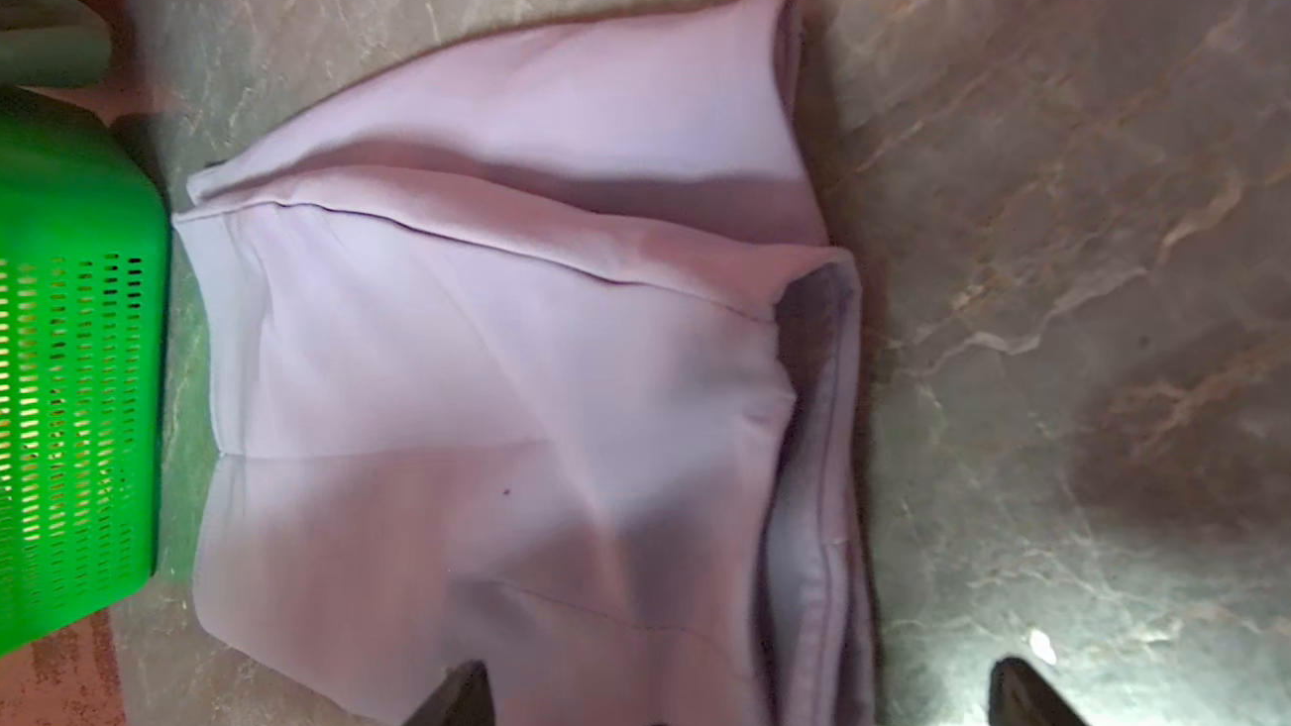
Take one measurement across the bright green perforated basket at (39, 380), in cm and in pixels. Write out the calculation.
Actual size ~ 33.9 cm
Edges: (22, 646), (45, 98)
Apparent size = sqrt((45 - 22)**2 + (646 - 98)**2) = 548 px
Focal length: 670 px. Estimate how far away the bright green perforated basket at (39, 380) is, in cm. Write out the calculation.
Distance = focal length * actual size / apparent size = 670 * 33.9 / 548 = 41.4 cm
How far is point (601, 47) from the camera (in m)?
0.17
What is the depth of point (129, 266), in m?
0.41
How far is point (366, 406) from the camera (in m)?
0.26
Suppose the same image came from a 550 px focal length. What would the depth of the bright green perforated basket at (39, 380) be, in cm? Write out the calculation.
Distance = focal length * actual size / apparent size = 550 * 33.9 / 548 = 34.0 cm
